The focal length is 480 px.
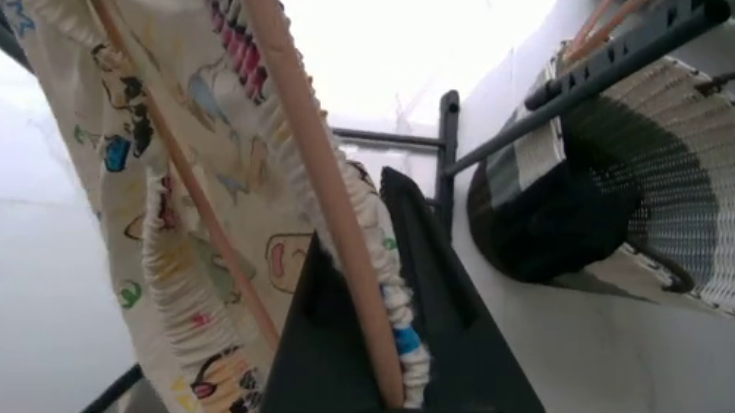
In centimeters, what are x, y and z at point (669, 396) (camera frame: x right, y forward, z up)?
(71.0, 118.8, -44.7)

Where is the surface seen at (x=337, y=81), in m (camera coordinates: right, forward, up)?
(-0.074, 1.141, 0.302)

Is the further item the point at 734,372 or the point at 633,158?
the point at 734,372

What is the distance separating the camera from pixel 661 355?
1.196m

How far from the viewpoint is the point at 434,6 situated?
1.204 metres

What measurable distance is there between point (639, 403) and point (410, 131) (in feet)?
2.736

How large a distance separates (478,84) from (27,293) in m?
1.140

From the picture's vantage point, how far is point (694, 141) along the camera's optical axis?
35.40 inches

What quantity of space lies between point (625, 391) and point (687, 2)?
100.4 cm

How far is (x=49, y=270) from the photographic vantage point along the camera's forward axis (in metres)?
0.981

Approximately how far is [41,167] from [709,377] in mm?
1630

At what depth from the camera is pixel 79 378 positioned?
0.964 metres

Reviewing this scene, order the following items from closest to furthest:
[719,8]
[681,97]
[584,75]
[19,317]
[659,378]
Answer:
1. [719,8]
2. [584,75]
3. [681,97]
4. [19,317]
5. [659,378]

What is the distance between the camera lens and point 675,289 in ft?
2.327

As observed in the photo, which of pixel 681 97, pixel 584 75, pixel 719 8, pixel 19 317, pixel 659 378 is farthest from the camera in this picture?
pixel 659 378

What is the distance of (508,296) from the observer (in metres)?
1.152

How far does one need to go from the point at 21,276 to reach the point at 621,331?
137.2cm

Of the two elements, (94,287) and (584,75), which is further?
(94,287)

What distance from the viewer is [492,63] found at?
121.3cm

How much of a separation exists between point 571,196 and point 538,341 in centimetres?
58.6

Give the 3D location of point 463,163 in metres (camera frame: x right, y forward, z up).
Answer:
(0.196, 1.006, 0.090)

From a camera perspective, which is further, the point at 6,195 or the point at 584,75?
the point at 6,195

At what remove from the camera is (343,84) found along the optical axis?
114.3 centimetres
